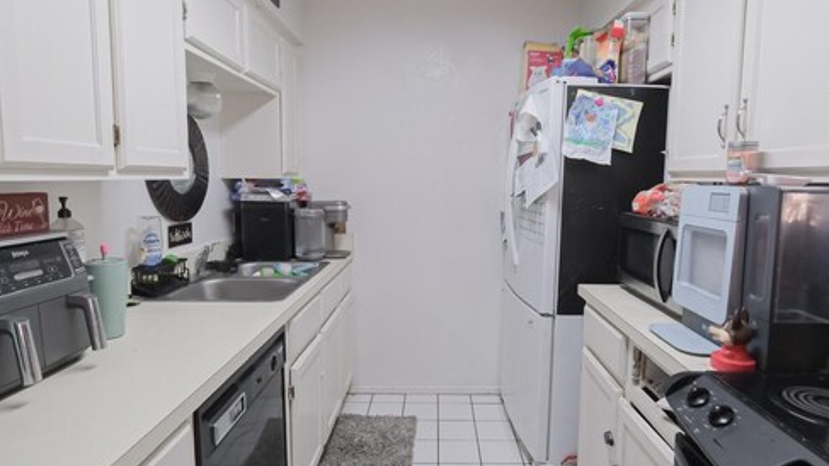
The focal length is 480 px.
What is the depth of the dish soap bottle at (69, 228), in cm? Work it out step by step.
Edges: (59, 196), (84, 261)
True size ≈ 19.9 cm
Apparent size = √((84 − 59)² + (261 − 196)²) = 70 px
Distance from the camera = focal length × true size / apparent size = 480 × 19.9 / 70 = 136.5 cm
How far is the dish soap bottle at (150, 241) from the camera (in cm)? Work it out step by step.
Edges: (152, 216), (152, 265)
True size ≈ 19.1 cm
Apparent size = 265 − 216 = 49 px
Distance from the camera = focal length × true size / apparent size = 480 × 19.1 / 49 = 187.1 cm
